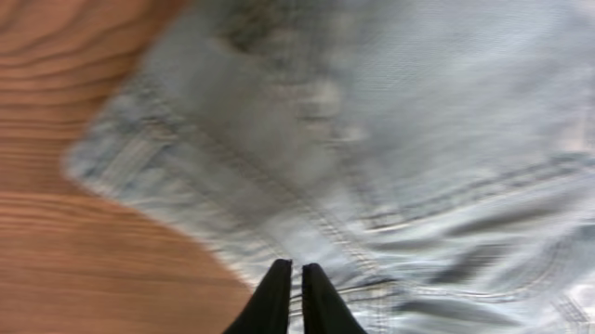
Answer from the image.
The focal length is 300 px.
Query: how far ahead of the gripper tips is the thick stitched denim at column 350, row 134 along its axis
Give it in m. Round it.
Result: 0.09 m.
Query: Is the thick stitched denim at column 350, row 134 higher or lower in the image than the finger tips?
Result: Higher.
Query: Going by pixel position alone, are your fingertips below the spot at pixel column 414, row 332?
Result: No.
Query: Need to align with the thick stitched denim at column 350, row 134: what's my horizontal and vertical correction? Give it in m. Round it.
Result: 0.03 m right and 0.02 m up.
